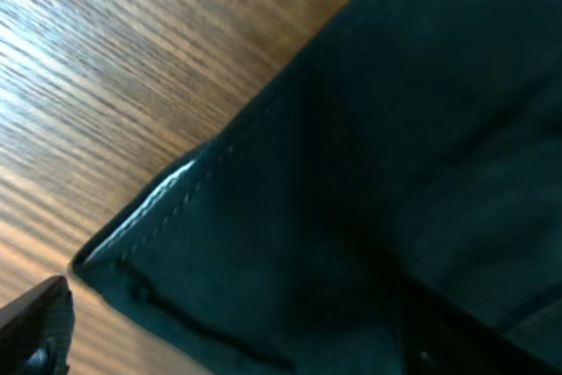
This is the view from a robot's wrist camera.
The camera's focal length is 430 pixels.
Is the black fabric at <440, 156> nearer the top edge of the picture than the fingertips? yep
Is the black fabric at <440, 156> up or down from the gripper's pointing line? up
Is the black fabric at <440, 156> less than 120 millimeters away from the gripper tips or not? yep
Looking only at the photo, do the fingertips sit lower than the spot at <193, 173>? yep
